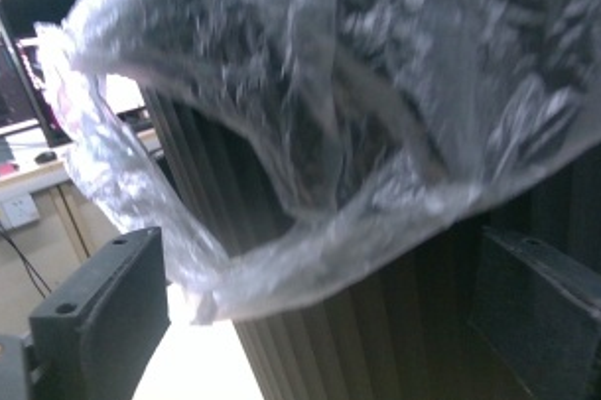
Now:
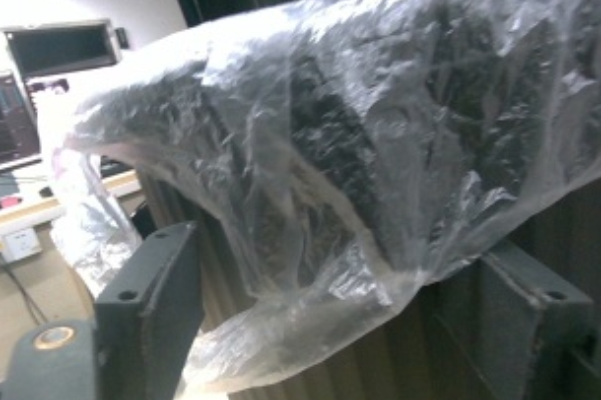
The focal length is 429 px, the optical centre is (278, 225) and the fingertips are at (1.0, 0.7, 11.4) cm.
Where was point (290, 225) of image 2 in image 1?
[330, 138]
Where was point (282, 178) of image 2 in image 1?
[324, 79]
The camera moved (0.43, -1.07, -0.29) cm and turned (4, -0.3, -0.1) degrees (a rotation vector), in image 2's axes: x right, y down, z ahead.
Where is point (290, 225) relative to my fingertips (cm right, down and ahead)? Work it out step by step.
Match in image 1: (330, 138)
Lens distortion: small
Corrected for the turn = (330, 138) rotated by (-4, 0.3, 0.1) degrees = (332, 169)
Shift in y = 169 - 225 = -56 px
Pixels from centre = 169 - 225 = -56 px
Depth = (focal length * move down - pixels from centre * move ahead) / shift = (429 * (-1.07) - (-56) * (-0.29)) / (-56) = (-459.03 - 16.24) / (-56) = -475.27 / (-56) = 8.5 cm
Right of the camera = (x - centre x) * depth / focal length = (290 - 278) * 8.5 / 429 = 0.2 cm
Down from the camera = (y - centre y) * depth / focal length = (225 - 225) * 8.5 / 429 = 0.0 cm
Offset = (right, down, depth) - fingertips = (0.2, 0.0, 8.5) - (1.0, 0.7, 11.4) = (-0.8, -0.7, -2.9) cm
Is that point where the fingertips would close? maybe
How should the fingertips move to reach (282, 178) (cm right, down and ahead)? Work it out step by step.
Match in image 1: (324, 79)
Lens distortion: small
Corrected for the turn = (324, 79) rotated by (-4, 0.3, 0.1) degrees = (326, 112)
Shift in y = 112 - 178 = -66 px
Pixels from centre = 112 - 225 = -113 px
Depth = (focal length * move down - pixels from centre * move ahead) / shift = (429 * (-1.07) - (-113) * (-0.29)) / (-66) = (-459.03 - 32.77) / (-66) = -491.8 / (-66) = 7.5 cm
Right of the camera = (x - centre x) * depth / focal length = (282 - 278) * 7.5 / 429 = 0.1 cm
Down from the camera = (y - centre y) * depth / focal length = (178 - 225) * 7.5 / 429 = -0.8 cm
Offset = (right, down, depth) - fingertips = (0.1, -0.8, 7.5) - (1.0, 0.7, 11.4) = (-0.9, -1.5, -3.9) cm
Is that point where the fingertips would close? no
